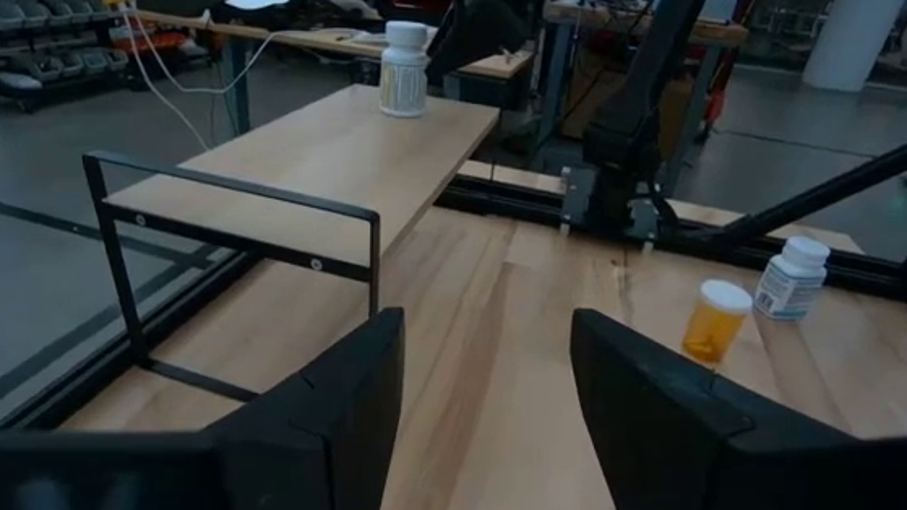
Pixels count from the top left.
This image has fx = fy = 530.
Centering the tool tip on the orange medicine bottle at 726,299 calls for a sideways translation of 23.6 centimetres right.
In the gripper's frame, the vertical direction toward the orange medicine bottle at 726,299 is down.
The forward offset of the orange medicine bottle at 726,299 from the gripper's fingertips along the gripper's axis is 32.8 centimetres.
